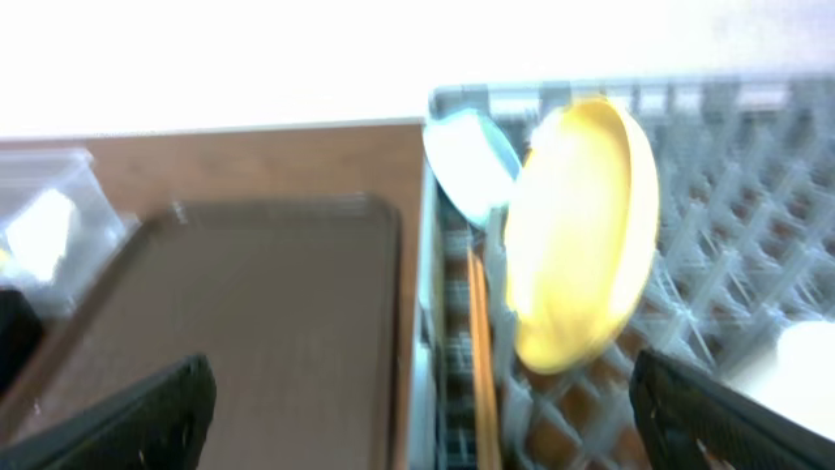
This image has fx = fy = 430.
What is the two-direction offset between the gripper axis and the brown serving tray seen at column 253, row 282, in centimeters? In gripper coordinates, pointing the fingers straight at the brown serving tray seen at column 253, row 282 calls for a shift of 16.0 cm to the left and 14.7 cm down.
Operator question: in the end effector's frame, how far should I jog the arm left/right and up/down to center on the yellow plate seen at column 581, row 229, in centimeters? The sideways and vertical offset from the gripper's axis to the yellow plate seen at column 581, row 229 is 11.8 cm to the right and 5.1 cm down.
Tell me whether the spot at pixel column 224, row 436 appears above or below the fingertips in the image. The spot at pixel column 224, row 436 appears below the fingertips in the image.
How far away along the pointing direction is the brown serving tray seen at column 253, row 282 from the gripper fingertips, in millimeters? Along where the gripper points, the separation between its tips and the brown serving tray seen at column 253, row 282 is 288 mm.
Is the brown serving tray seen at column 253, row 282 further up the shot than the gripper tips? Yes.
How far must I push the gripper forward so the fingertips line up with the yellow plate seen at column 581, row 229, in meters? Only counting the approach direction, the yellow plate seen at column 581, row 229 is forward of the fingertip plane by 0.205 m.
